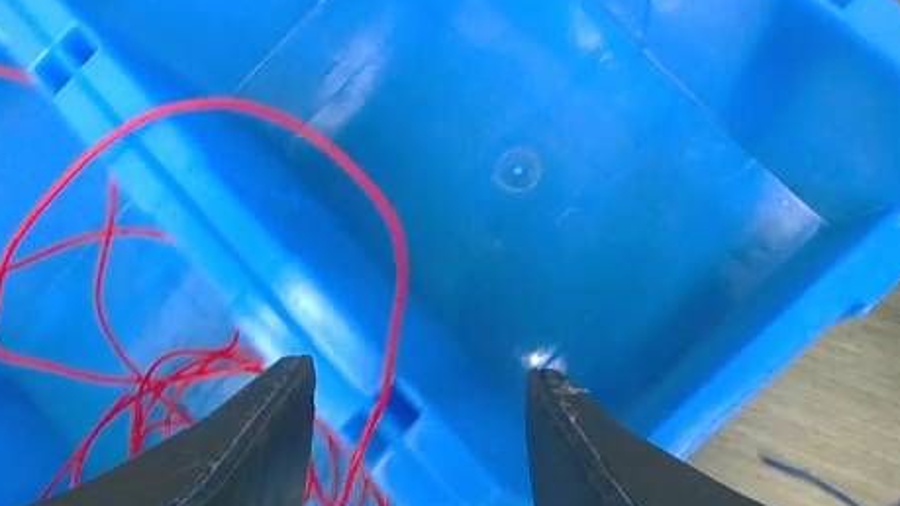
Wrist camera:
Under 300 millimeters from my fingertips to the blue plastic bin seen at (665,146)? Yes.
